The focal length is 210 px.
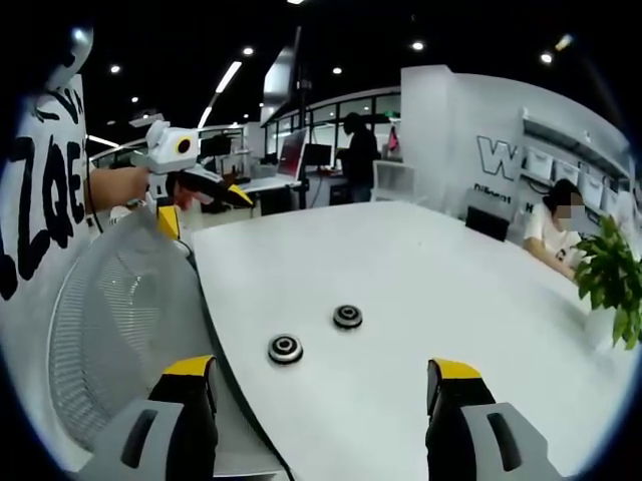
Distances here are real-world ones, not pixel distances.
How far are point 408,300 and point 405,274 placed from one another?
3.48 inches

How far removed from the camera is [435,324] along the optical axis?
0.294 meters

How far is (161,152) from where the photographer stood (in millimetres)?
200

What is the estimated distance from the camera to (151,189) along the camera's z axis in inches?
8.41

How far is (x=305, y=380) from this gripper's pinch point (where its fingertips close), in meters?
0.125

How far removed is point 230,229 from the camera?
2.024 feet

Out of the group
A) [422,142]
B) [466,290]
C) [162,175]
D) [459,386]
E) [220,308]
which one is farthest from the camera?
[422,142]

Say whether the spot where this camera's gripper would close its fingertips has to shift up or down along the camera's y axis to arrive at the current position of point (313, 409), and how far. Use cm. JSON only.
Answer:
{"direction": "down", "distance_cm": 10.1}

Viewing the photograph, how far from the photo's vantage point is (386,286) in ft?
1.271

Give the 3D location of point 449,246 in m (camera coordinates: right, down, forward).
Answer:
(0.390, -0.028, 0.572)

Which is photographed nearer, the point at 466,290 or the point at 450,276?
the point at 466,290

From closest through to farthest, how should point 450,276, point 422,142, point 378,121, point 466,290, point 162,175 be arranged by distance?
point 162,175
point 466,290
point 450,276
point 422,142
point 378,121

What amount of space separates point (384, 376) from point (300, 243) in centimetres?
39.6

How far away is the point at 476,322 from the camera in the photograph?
0.940 feet

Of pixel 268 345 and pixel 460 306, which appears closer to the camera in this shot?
pixel 268 345

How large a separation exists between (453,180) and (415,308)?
193.9 centimetres

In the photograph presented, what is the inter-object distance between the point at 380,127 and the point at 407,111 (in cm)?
81.4

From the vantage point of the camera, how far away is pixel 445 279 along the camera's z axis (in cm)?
40.9

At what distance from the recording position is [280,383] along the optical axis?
0.208 m

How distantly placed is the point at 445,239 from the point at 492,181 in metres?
1.602

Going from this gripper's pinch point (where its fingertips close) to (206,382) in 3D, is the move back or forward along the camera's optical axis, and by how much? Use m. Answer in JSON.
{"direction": "back", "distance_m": 0.025}

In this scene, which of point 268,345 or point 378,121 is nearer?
point 268,345

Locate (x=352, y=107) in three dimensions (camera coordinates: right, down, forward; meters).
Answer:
(0.475, -2.394, 2.823)

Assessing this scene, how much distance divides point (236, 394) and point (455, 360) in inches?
11.38

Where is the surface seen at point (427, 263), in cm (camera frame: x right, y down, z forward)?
(25.4, 2.0, 47.2)

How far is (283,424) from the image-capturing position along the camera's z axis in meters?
0.162

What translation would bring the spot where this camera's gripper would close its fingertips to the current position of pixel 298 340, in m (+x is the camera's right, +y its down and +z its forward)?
(-0.035, 0.045, 0.123)
